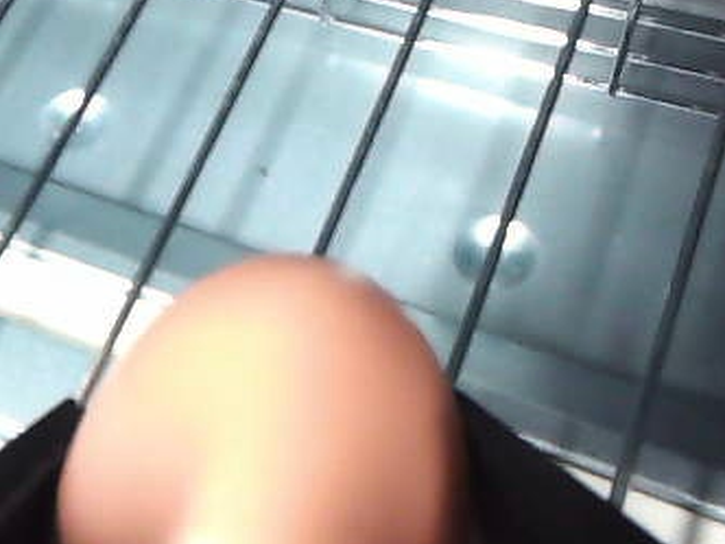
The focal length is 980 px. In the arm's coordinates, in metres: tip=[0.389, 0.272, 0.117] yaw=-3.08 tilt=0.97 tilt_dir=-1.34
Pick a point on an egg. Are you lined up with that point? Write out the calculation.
Egg: at (265, 501)
Where the gripper would land if lowered vertically: (267, 428)
Gap right in the image ≈ 0.008 m
Gap up in the image ≈ -0.020 m
Image right, in the arm's axes = (cos(yaw), sin(yaw)) = (cos(-3.08), sin(-3.08)) = (-0.998, -0.062)
Image up, in the arm's axes = (-sin(yaw), cos(yaw)) = (0.062, -0.998)
Move = gap right × image right + gap up × image up = 0.008 × (-0.998, -0.062) + (-0.020) × (0.062, -0.998) = (-0.009, 0.019) m
Target = tip + move = (0.389, 0.272) + (-0.009, 0.019) = (0.380, 0.291) m
Length of the move = √((-0.009)² + 0.019²) = 0.021 m
Lined up (within 0.02 m)? 0.021 ≥ 0.02, so no
